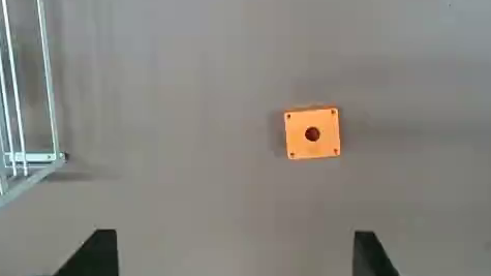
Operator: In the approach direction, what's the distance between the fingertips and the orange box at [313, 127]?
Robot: 17.0 inches
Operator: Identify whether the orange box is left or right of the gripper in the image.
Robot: right
